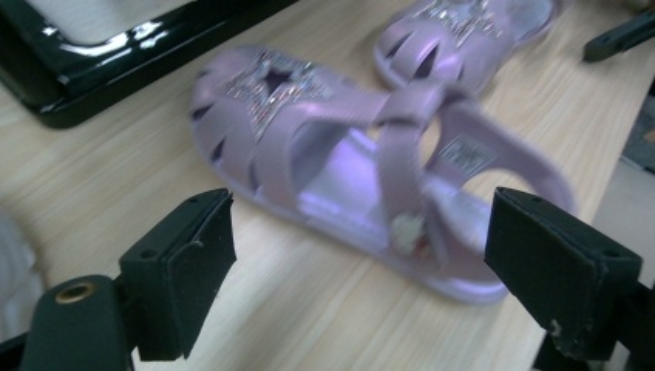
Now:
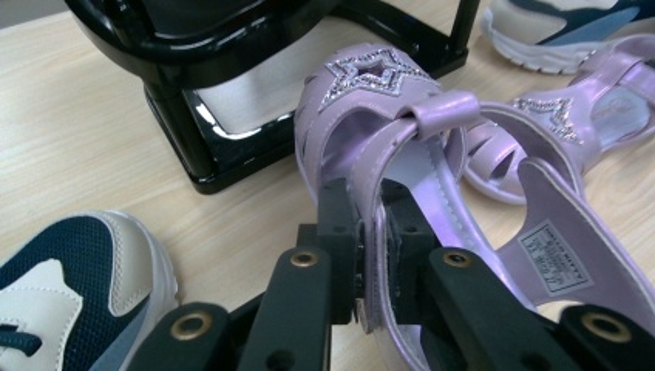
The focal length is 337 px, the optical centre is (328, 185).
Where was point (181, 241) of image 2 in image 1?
[30, 197]
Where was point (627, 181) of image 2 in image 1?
[529, 79]
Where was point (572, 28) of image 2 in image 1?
out of view
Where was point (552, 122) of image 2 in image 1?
[470, 13]
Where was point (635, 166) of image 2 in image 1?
[534, 64]
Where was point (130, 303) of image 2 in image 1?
out of view
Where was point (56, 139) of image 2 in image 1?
out of view
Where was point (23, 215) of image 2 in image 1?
out of view
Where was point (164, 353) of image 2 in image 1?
on the gripper
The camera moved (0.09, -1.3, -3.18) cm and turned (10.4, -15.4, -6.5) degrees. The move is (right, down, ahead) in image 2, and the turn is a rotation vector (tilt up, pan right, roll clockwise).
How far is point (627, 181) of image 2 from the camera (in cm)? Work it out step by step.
Same point in image 1: (529, 79)
Lens distortion: small
Corrected for the turn = (529, 79) rotated by (-10.4, 15.4, 6.5) degrees = (678, 160)
Shift in x = 678 - 627 = 51 px
Pixels from centre = 678 - 328 = 350 px
Depth = (focal length · move right - pixels from centre · move ahead) / shift = (337 · 0.09 - 350 · (-3.18)) / 51 = (30.33 - (-1113)) / 51 = 1143.33 / 51 = 22.4 cm
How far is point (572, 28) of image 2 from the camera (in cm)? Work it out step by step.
Same point in image 1: out of view, so can't triangulate
Depth by eye ≈ 27.8 cm
